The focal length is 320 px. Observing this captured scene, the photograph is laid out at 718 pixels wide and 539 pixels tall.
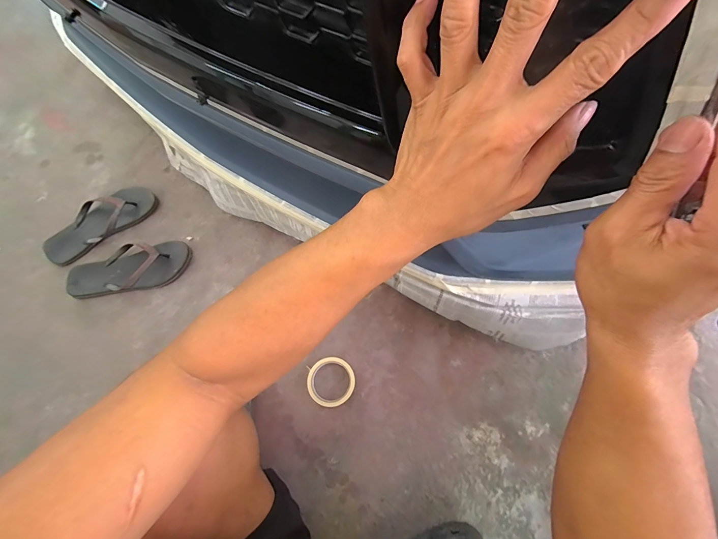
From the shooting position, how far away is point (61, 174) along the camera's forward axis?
0.829 m

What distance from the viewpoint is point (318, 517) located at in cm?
60.3

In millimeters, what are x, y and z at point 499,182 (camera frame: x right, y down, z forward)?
(83, -51, 188)

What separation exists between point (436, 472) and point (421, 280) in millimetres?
383

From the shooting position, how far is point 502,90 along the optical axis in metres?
0.170

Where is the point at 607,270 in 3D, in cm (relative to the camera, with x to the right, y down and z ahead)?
(14.4, 0.1, 18.5)

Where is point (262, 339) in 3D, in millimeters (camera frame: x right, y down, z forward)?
(-71, 52, 236)

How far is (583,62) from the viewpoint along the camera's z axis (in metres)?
0.152

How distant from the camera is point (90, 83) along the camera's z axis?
0.915 m

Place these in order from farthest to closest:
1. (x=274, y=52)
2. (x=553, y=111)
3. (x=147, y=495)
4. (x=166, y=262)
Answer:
(x=166, y=262) → (x=274, y=52) → (x=147, y=495) → (x=553, y=111)

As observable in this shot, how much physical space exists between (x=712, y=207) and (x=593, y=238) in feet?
0.164

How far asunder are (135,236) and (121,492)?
2.455ft

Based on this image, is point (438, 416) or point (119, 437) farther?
point (438, 416)

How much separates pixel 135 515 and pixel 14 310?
84.8 cm

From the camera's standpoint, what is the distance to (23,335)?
0.703m

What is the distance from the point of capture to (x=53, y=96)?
2.944ft

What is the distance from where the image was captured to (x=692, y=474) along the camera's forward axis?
190 mm

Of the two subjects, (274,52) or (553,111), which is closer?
(553,111)

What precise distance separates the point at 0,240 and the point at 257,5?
87.6 centimetres

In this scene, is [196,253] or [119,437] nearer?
[119,437]

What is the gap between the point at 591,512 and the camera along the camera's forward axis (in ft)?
0.709

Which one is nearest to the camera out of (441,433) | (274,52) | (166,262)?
(274,52)

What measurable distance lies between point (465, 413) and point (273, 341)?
560mm
